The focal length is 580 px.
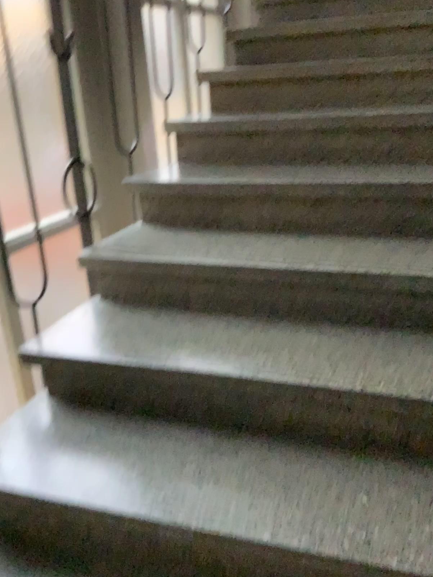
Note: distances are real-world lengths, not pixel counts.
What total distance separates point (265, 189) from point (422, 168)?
481 mm

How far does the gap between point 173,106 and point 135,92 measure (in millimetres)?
491

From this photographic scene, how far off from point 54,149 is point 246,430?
1665mm

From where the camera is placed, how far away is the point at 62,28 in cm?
237

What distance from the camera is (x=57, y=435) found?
1.39 metres

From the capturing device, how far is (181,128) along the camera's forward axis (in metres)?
2.15

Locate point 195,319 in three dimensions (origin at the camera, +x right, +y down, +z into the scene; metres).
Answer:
(-0.06, 0.09, 1.59)

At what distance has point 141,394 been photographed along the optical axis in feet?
4.81

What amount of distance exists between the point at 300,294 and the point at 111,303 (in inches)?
23.0

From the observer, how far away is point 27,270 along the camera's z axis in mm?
2103

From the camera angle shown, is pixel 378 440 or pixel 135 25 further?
pixel 135 25

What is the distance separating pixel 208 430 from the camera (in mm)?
1368

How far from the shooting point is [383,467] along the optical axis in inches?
47.3

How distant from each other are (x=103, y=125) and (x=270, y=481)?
70.1 inches

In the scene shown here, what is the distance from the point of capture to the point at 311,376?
127cm

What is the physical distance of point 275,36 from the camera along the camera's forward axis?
247 centimetres

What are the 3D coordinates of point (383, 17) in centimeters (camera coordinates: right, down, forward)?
(69, -112, 237)

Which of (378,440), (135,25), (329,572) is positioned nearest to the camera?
(329,572)

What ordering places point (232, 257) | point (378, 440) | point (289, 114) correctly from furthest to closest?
point (289, 114)
point (232, 257)
point (378, 440)

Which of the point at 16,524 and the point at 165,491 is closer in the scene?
the point at 165,491

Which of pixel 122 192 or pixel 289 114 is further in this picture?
pixel 122 192

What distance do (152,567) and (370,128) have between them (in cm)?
149

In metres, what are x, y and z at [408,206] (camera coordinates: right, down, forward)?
(0.55, -0.24, 1.66)
